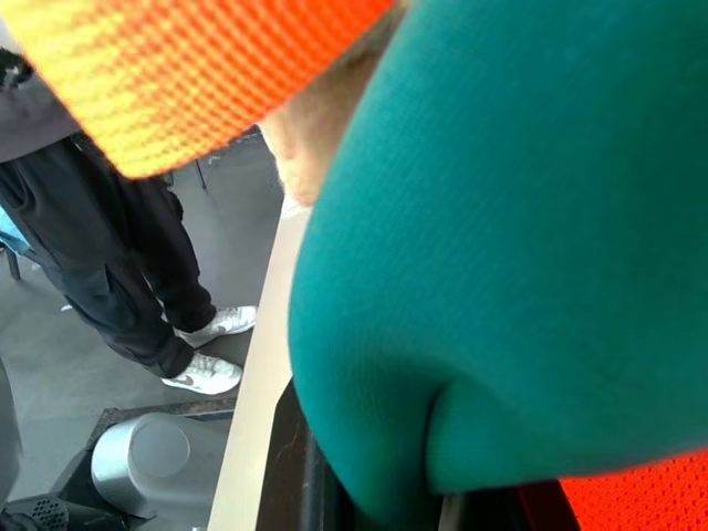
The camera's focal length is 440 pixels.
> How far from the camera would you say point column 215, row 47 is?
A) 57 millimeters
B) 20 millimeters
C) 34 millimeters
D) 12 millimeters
A
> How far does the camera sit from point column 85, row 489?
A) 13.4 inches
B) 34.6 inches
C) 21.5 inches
A
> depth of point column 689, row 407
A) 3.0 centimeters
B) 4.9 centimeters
B
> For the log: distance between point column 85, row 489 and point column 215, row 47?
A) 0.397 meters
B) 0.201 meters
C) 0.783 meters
A
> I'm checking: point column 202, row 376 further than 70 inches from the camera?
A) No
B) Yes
A
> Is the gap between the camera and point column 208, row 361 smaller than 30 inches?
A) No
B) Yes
A
